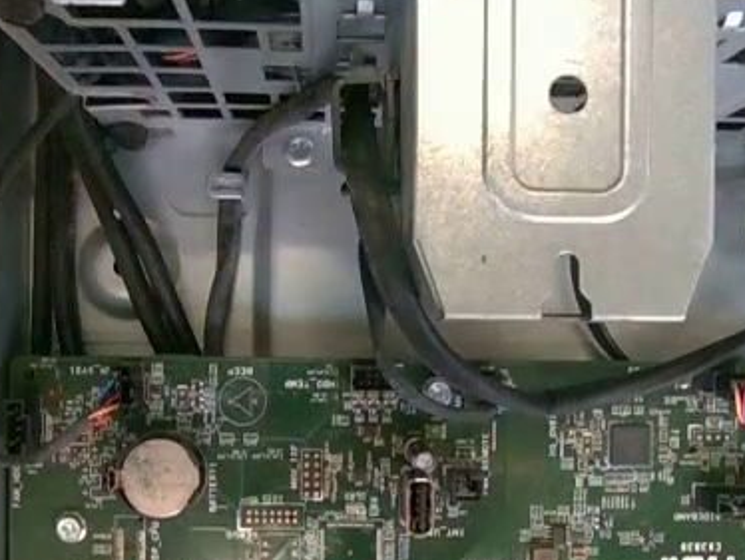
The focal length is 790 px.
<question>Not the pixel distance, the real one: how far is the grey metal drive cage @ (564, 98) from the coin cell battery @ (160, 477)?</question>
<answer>131 mm</answer>
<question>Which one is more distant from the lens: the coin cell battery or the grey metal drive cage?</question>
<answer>The coin cell battery</answer>
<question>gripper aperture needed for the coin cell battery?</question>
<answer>22 mm</answer>
